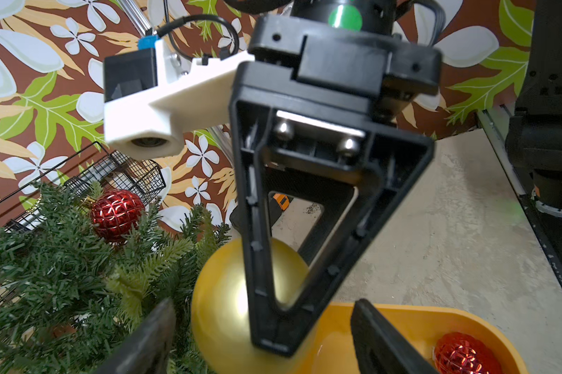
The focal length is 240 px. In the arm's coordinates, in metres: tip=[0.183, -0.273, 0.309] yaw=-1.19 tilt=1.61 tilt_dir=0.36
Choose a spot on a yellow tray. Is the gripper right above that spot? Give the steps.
Yellow tray: at (328, 371)
Where the gripper would land: (264, 313)
Error right in the image ≈ -0.074 m, after correcting for the viewing angle (in raw pixels, the point is right of the landing spot)
Error up in the image ≈ 0.135 m, after correcting for the viewing angle (in raw pixels, the point is below the landing spot)
Image right, in the arm's axes = (cos(yaw), sin(yaw)) = (cos(-1.19), sin(-1.19)) = (0.372, -0.928)
Image up, in the arm's axes = (-sin(yaw), cos(yaw)) = (0.928, 0.372)
Move = error right × image right + error up × image up = -0.074 × (0.372, -0.928) + 0.135 × (0.928, 0.372) = (0.098, 0.119) m
New position = tip + move = (0.183, -0.273) + (0.098, 0.119) = (0.281, -0.154) m
Length of the move = √(0.098² + 0.119²) = 0.154 m
Lined up (within 0.02 m)? 0.154 ≥ 0.02, so no
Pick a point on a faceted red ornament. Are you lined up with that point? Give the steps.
Faceted red ornament: at (467, 362)
Where the gripper would land: (264, 313)
Error right in the image ≈ 0.082 m
Error up in the image ≈ 0.075 m, after correcting for the viewing angle (in raw pixels, the point is below the landing spot)
Image right, in the arm's axes = (cos(yaw), sin(yaw)) = (cos(-1.19), sin(-1.19)) = (0.372, -0.928)
Image up, in the arm's axes = (-sin(yaw), cos(yaw)) = (0.928, 0.372)
Move = error right × image right + error up × image up = 0.082 × (0.372, -0.928) + 0.075 × (0.928, 0.372) = (0.100, -0.048) m
New position = tip + move = (0.183, -0.273) + (0.100, -0.048) = (0.283, -0.321) m
Length of the move = √(0.100² + (-0.048)²) = 0.111 m
Lined up (within 0.02 m)? 0.111 ≥ 0.02, so no
